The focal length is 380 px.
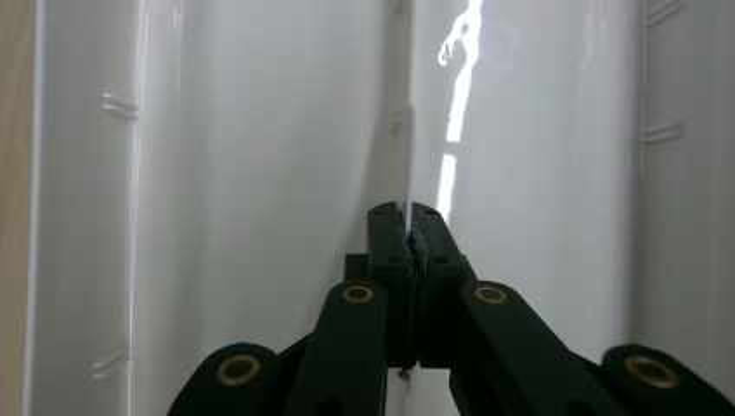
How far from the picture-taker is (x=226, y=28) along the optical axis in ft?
0.54

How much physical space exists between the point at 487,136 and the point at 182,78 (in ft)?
0.45

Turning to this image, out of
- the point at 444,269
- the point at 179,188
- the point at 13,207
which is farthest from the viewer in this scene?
the point at 13,207

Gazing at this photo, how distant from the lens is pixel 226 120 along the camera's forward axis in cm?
16.3

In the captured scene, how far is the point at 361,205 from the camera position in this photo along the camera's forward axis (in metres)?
0.17

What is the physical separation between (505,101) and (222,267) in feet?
0.47

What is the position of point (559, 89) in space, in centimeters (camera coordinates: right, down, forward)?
(8.7, -5.4, 17.0)

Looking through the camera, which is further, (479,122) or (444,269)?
(479,122)

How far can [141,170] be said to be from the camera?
15.5cm

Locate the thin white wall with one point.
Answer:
(262, 174)

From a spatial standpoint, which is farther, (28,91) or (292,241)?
(28,91)

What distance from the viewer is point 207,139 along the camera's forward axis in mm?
161

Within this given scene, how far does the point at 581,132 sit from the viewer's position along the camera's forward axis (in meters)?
0.17

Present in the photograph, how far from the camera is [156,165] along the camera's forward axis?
0.16 metres

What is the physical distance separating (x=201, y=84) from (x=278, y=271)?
8.8 centimetres

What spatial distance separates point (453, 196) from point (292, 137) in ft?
0.25

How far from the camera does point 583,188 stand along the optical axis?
17.3 cm

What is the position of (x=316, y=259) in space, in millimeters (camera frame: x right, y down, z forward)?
(-23, 22, 165)
